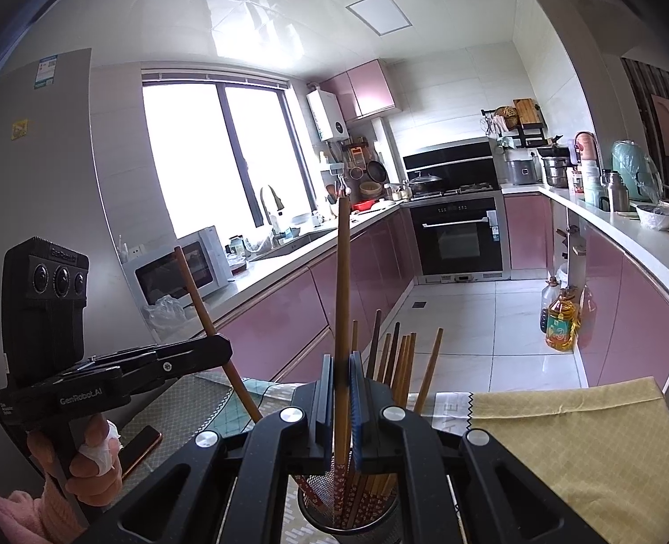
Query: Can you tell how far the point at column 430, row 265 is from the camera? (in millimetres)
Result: Approx. 2334 millimetres.
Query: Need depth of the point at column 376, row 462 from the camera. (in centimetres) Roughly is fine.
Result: Approx. 6 centimetres.
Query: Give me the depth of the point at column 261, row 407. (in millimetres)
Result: Approx. 416 millimetres.
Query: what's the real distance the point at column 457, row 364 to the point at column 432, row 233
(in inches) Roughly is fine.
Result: Approx. 48 inches.
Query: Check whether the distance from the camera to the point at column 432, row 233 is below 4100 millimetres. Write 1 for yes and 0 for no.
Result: 1
